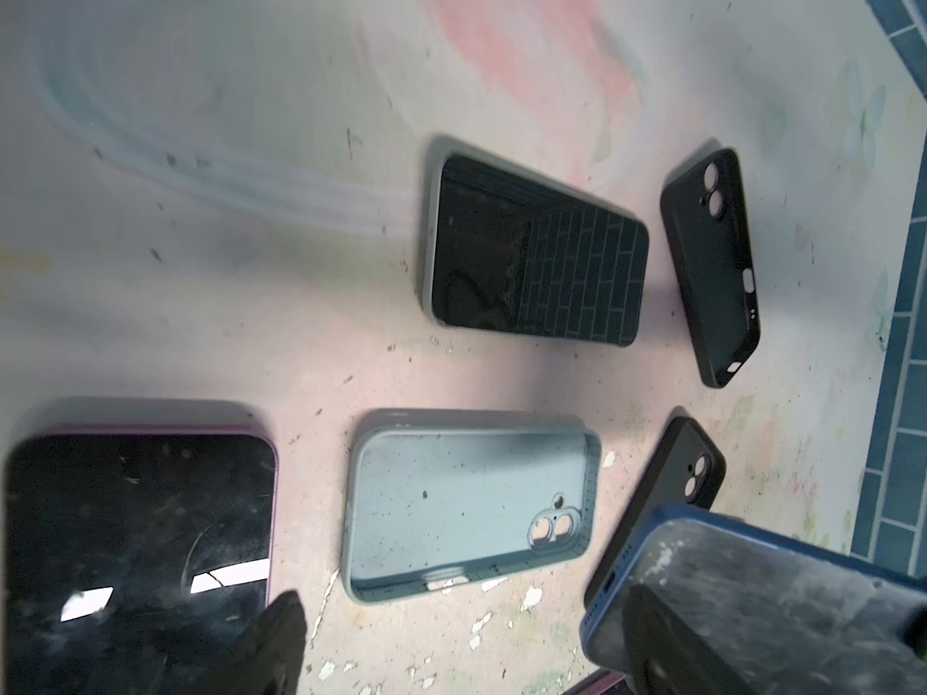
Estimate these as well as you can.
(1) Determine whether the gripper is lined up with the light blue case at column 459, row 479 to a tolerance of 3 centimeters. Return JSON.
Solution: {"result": false}
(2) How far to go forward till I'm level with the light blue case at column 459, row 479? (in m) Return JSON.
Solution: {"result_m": 0.096}
